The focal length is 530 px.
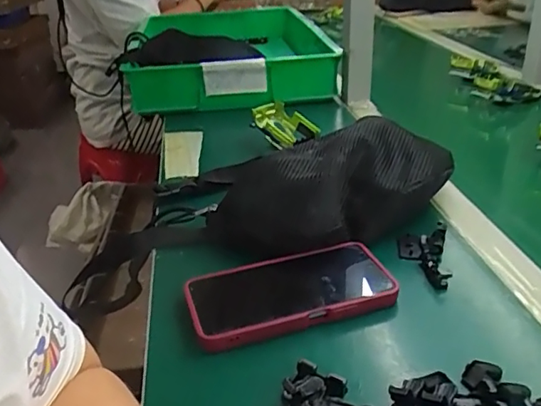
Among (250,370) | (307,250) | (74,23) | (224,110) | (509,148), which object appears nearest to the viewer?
(250,370)

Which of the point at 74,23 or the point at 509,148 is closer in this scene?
the point at 509,148

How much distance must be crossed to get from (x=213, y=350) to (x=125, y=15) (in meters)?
1.000

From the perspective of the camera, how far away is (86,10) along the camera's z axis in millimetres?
1294

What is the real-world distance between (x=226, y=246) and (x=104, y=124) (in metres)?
1.042

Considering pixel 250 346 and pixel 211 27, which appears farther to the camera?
pixel 211 27

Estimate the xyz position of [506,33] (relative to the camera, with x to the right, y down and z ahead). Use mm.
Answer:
(497, -357, 1118)

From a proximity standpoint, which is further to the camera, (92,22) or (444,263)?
(92,22)

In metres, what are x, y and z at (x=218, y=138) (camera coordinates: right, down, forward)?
(-0.075, -0.093, 0.764)

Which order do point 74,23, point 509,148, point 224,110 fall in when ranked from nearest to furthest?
point 224,110
point 509,148
point 74,23

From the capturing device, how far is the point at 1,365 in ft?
0.756

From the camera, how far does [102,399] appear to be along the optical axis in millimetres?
303

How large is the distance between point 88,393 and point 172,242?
0.238m

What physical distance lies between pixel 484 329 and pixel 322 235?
146mm

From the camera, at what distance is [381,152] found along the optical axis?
0.504 m

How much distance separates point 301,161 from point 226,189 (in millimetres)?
132

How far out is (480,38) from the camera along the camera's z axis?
3.988ft

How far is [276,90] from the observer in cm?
93.1

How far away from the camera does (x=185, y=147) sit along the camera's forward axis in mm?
731

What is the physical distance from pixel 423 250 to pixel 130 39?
2.577ft

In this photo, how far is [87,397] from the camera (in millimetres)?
301

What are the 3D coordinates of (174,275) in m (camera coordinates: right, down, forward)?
(-0.089, 0.066, 0.489)

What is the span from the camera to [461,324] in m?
0.420
